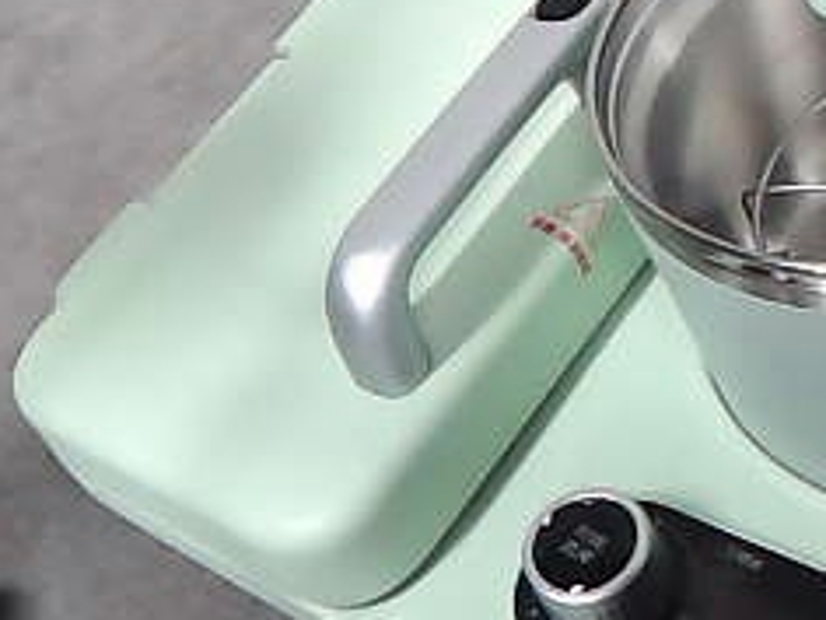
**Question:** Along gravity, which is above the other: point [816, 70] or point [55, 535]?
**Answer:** Point [816, 70]

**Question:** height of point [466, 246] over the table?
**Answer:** 10.5 cm

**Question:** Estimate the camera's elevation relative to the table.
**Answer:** 38.3 cm

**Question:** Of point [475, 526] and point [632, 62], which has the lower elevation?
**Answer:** Point [475, 526]

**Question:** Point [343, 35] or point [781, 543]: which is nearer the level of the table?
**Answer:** Point [781, 543]

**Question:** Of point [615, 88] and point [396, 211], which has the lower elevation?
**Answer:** Point [396, 211]

